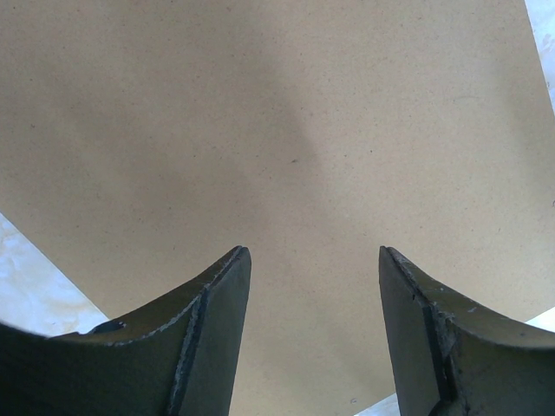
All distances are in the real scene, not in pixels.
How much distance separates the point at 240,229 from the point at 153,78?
95 millimetres

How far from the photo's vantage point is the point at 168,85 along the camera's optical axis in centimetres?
20.0

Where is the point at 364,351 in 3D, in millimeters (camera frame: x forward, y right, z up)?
(271, 65, -106)

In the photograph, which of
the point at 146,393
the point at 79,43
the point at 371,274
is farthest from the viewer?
the point at 371,274

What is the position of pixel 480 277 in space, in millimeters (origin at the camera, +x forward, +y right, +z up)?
(255, 146, -50)

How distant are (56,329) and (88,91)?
0.152m

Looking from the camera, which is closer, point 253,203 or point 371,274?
point 253,203

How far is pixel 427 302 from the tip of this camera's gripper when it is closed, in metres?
0.065

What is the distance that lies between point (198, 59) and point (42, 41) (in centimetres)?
7.3

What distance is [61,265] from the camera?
0.233 metres

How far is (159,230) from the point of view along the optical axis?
0.229 m

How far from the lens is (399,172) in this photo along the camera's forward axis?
224mm

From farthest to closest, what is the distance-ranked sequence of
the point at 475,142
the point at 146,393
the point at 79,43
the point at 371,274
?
the point at 371,274, the point at 475,142, the point at 79,43, the point at 146,393

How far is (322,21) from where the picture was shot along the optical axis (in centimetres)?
19.2

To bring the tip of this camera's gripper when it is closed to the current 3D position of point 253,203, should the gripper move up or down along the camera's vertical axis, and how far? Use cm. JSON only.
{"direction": "up", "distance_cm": 2.2}

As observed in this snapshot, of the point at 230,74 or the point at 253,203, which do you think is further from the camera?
the point at 253,203

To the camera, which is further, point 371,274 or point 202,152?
point 371,274

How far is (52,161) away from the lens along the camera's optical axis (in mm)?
212

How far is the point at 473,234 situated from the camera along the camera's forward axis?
0.794 feet

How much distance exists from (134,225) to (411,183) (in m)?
0.168

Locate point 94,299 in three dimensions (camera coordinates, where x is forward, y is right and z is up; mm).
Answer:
(242, -113, -57)

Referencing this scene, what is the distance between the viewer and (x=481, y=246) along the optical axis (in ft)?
0.806

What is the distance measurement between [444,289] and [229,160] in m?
0.148

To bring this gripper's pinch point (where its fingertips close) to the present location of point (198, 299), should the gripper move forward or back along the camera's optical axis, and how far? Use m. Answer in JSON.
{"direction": "back", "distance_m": 0.055}

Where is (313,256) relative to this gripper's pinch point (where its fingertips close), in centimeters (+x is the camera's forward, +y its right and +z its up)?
(9.3, 0.9, -1.2)

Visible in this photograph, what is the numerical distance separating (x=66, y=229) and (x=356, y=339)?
201 millimetres

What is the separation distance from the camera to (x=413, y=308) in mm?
94
